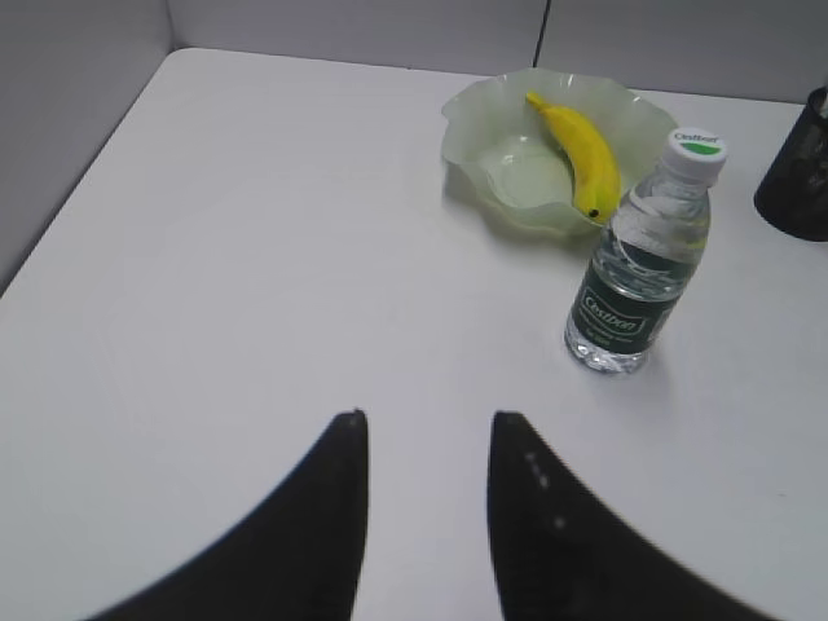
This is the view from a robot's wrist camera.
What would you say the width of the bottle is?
roughly 0.057 metres

